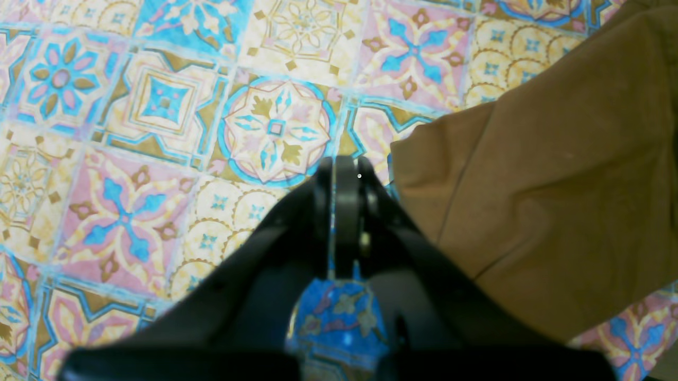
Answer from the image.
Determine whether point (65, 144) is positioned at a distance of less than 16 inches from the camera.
yep

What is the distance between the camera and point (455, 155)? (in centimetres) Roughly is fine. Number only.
19

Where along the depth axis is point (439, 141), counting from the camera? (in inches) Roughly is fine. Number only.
8

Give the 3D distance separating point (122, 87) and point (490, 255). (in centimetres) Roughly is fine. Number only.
29

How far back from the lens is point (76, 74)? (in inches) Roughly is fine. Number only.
9

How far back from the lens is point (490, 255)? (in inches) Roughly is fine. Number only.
7

